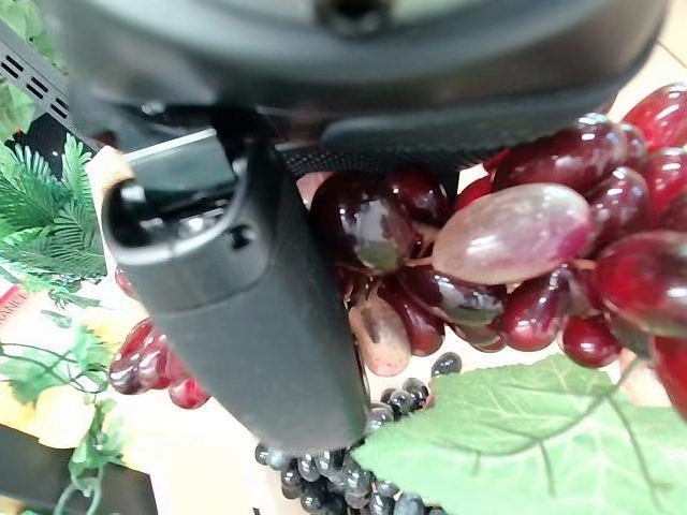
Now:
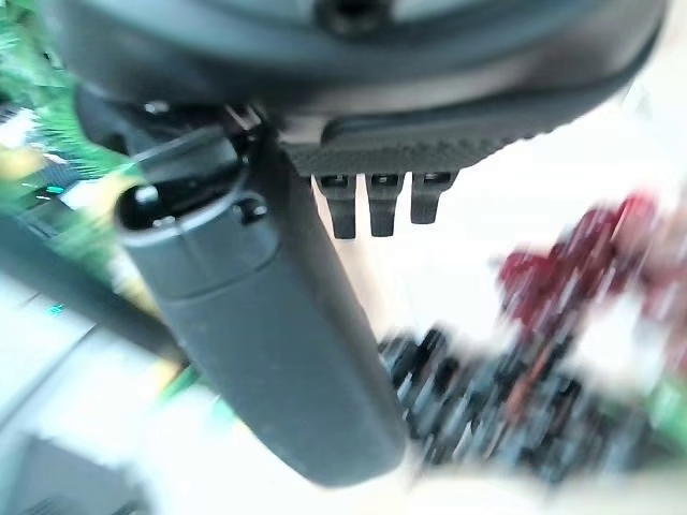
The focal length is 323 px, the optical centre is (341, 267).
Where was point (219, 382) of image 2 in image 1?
on the gripper
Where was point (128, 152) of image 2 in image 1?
on the gripper
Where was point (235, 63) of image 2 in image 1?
on the gripper
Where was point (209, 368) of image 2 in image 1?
on the gripper
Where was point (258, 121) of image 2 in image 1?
on the gripper
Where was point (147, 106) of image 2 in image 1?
on the gripper
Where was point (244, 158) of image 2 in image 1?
on the gripper
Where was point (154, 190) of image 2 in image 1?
on the gripper
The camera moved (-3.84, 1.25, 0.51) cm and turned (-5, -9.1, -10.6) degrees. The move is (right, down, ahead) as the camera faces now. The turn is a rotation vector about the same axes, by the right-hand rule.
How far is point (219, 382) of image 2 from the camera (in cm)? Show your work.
Same point in image 1: it moves with the camera, so can't triangulate
Depth ≈ 6.8 cm
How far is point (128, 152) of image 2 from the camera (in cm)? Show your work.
Same point in image 1: it moves with the camera, so can't triangulate
Depth ≈ 5.1 cm
